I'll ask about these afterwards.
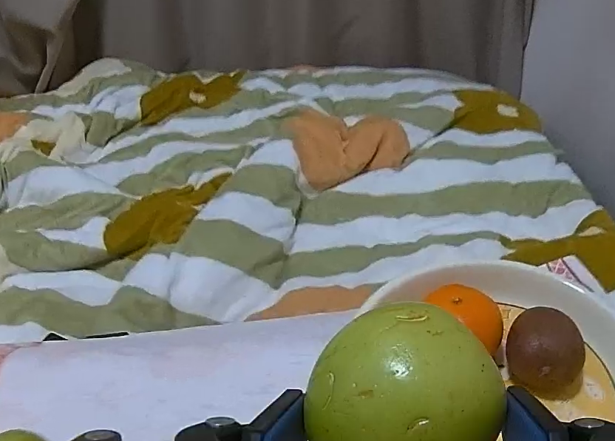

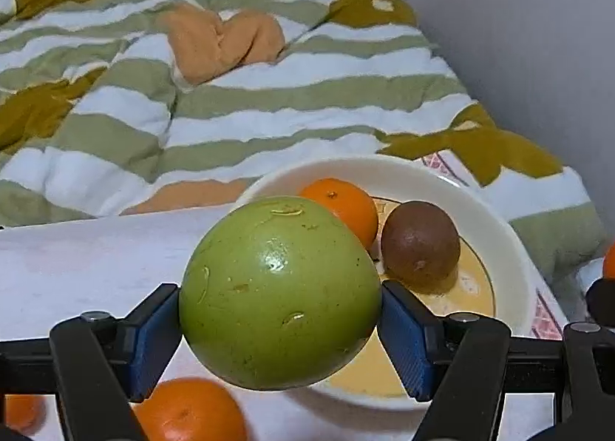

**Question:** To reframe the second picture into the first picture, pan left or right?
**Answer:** left

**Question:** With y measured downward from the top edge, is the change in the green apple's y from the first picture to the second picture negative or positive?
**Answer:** negative

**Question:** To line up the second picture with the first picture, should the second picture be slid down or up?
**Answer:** down

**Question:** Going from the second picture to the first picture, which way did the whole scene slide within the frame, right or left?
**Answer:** right

